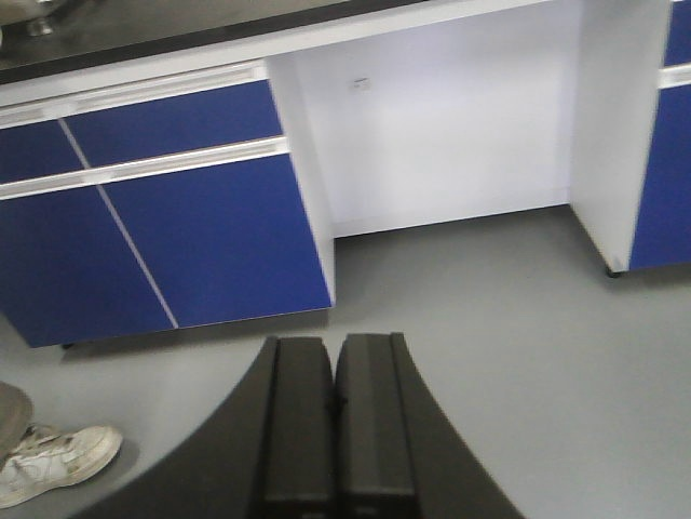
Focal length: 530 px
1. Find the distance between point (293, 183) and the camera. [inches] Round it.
42 inches
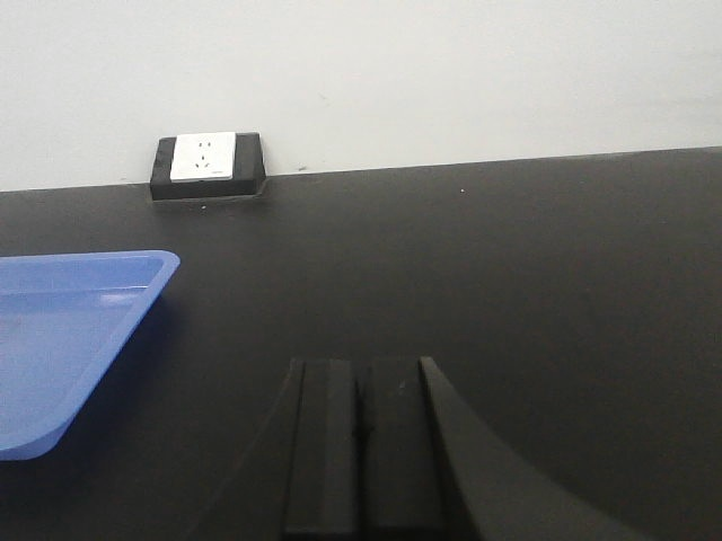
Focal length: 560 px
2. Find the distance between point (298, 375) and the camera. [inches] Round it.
4 inches
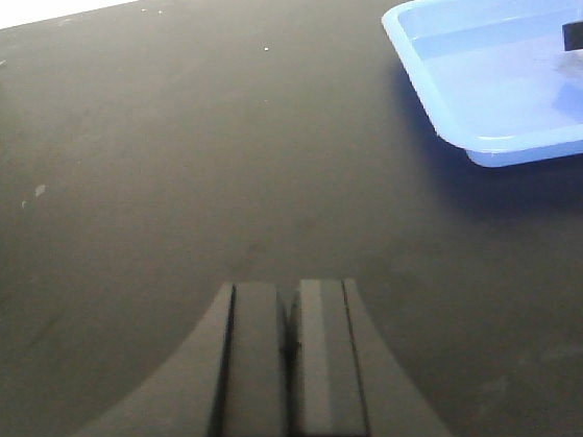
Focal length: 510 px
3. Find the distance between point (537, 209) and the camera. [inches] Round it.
11 inches
